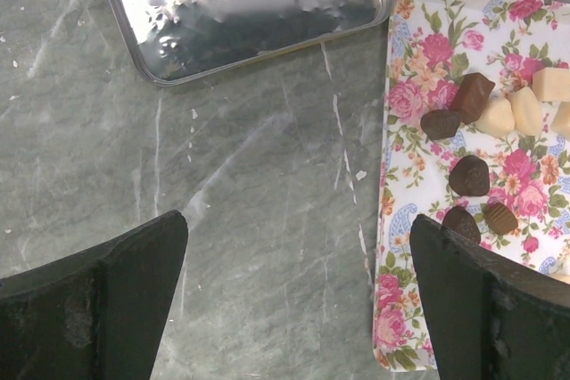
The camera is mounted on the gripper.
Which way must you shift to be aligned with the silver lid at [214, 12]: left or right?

left

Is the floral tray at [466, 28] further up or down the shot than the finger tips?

up

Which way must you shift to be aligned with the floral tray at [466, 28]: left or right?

right

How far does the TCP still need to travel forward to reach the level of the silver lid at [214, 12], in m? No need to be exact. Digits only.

0.17

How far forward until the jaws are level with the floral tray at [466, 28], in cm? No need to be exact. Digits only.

20

